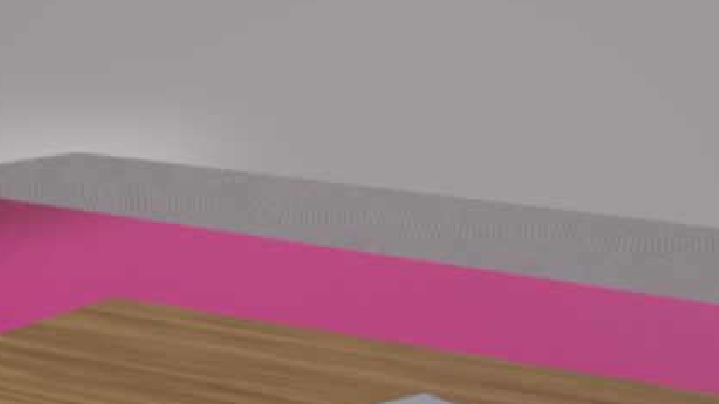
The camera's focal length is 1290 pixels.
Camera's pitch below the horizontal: 10°
